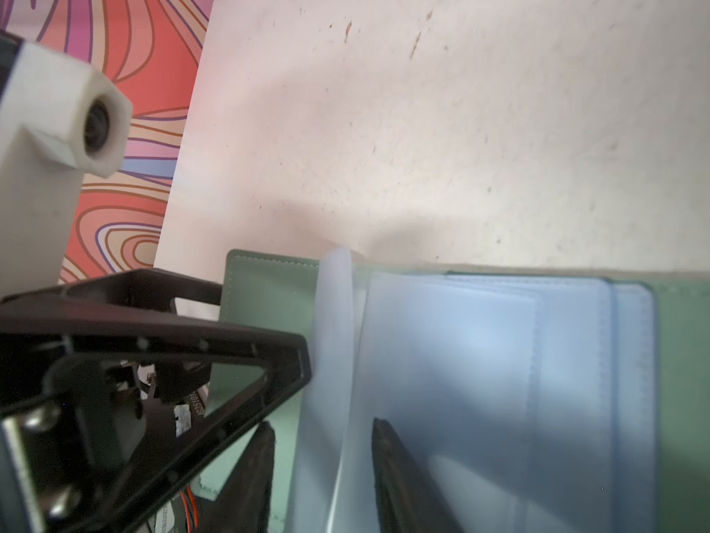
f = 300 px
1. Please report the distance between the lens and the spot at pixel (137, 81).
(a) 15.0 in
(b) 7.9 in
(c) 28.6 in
a
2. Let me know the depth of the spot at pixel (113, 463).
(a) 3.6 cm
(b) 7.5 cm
b
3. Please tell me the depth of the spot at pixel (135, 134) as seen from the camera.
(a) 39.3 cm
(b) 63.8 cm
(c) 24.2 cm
a
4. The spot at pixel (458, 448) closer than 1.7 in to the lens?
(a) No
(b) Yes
a
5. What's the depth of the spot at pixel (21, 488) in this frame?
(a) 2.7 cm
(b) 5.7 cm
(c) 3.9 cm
b
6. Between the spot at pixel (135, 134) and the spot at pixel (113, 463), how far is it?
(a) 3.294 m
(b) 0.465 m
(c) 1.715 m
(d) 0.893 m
b
